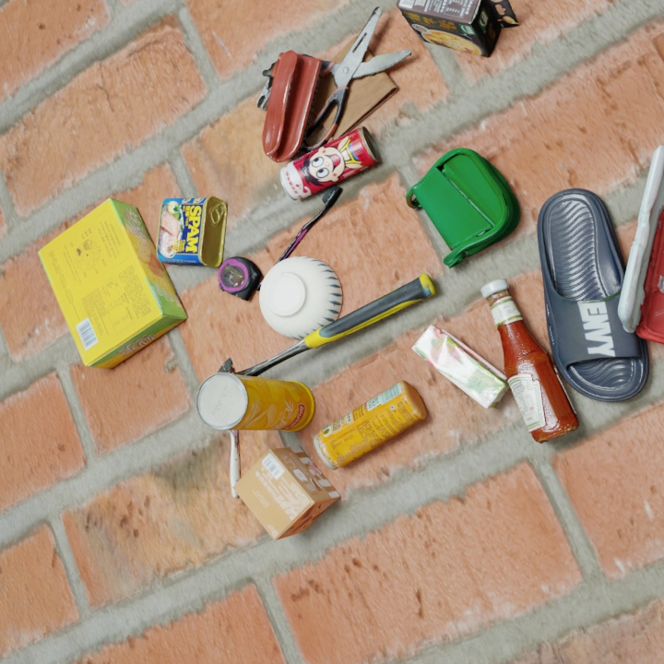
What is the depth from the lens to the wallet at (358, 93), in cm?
118.1
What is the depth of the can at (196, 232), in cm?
124.0
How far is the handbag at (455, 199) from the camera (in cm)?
108.2
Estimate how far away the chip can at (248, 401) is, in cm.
108.5
